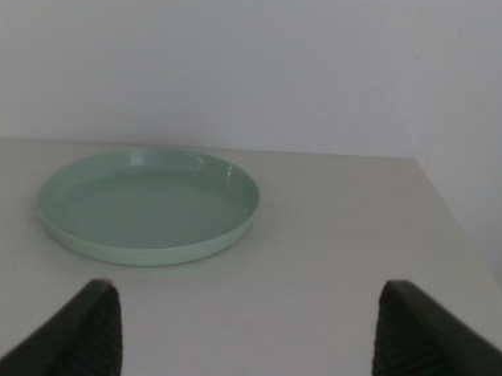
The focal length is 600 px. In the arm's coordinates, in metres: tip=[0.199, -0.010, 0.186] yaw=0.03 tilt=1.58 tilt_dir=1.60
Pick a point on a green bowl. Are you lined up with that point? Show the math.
Green bowl: at (150, 203)
Spot straight below the gripper: below the image
Gap right in the image ~ -0.069 m
Gap up in the image ~ 0.391 m
Image right, in the arm's axes = (cos(yaw), sin(yaw)) = (cos(0.03), sin(0.03)) = (1.000, 0.030)
Image up, in the arm's axes = (-sin(yaw), cos(yaw)) = (-0.030, 1.000)
Move = gap right * image right + gap up * image up = -0.069 * (1.000, 0.030) + 0.391 * (-0.030, 1.000) = (-0.081, 0.389) m
Goal = tip + move = (0.199, -0.010) + (-0.081, 0.389) = (0.118, 0.379) m
Length of the move = sqrt((-0.081)**2 + 0.389**2) = 0.397 m
Lined up (within 0.02 m)? 0.397 >= 0.02, so no
